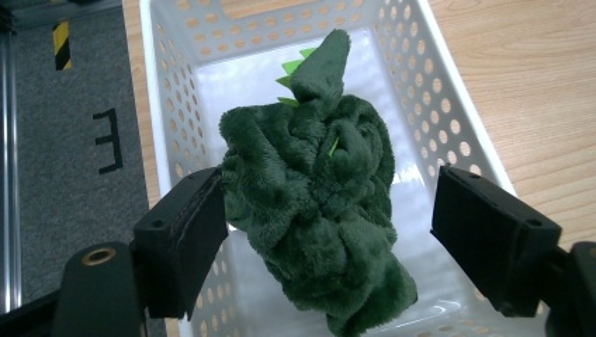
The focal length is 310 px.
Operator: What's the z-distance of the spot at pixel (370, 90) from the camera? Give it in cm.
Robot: The spot at pixel (370, 90) sits about 24.8 cm away.
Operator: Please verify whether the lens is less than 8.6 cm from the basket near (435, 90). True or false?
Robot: False.
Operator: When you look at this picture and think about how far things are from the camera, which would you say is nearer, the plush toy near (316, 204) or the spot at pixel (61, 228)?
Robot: The plush toy near (316, 204) is closer.
